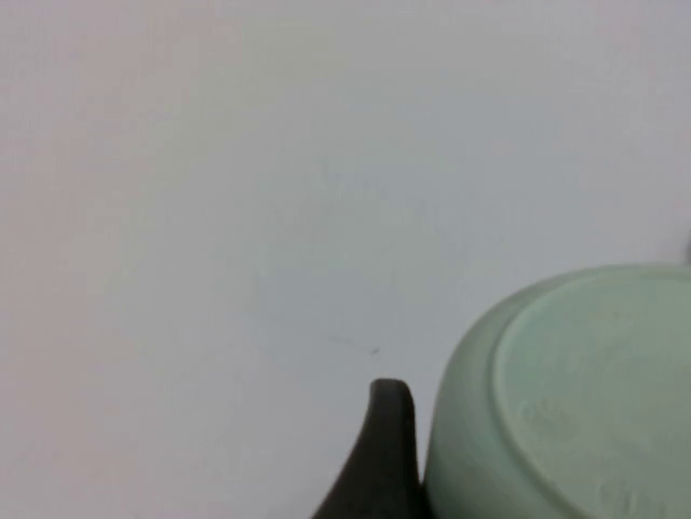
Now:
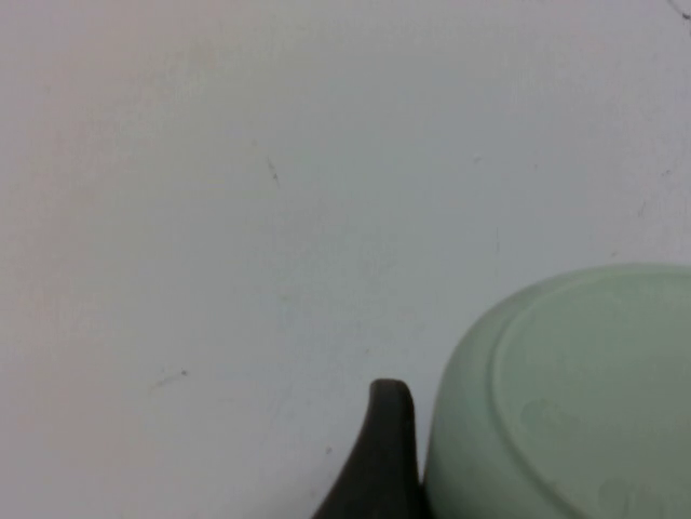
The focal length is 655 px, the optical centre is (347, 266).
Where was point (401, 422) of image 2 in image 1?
on the gripper
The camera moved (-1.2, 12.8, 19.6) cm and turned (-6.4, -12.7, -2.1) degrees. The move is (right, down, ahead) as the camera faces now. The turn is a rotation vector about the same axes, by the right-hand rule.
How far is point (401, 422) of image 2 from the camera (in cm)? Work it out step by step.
In image 1: it moves with the camera, so can't triangulate
Depth by eye ≈ 9.6 cm
